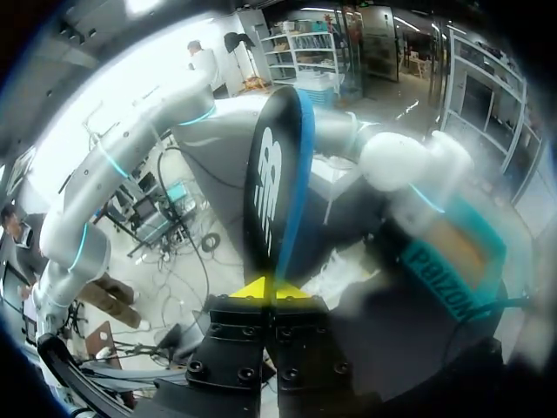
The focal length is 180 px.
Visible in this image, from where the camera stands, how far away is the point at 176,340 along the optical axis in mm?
847

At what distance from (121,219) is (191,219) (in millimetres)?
1335

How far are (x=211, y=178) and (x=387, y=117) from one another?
3.030 metres

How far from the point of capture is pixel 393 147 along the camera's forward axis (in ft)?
0.778

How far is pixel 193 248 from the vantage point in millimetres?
1663

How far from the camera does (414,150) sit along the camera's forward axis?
0.220 meters

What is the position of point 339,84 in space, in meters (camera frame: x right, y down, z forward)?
(1.268, -2.384, 2.674)

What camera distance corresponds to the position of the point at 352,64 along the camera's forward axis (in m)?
2.452

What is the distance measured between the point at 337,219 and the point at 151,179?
2279 millimetres

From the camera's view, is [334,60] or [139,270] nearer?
[139,270]

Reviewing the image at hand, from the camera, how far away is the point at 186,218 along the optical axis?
6.185ft

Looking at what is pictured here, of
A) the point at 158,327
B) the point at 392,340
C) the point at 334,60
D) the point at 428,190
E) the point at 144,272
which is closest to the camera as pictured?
the point at 428,190

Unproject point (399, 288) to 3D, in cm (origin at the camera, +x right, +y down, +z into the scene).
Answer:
(40.0, 24.3, 43.5)

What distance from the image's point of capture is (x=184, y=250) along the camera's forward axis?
1673 millimetres

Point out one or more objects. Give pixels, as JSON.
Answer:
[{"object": "insole", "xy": [274, 183]}]

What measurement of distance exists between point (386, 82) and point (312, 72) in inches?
134.85

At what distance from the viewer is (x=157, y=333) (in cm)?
104.9

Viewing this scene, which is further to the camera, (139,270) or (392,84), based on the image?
(392,84)
